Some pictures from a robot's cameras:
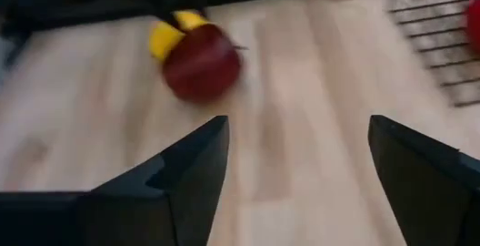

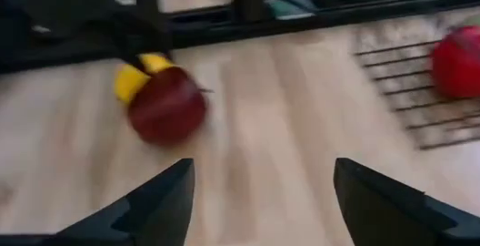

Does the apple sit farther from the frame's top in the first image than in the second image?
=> no
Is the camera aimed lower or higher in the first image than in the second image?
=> lower
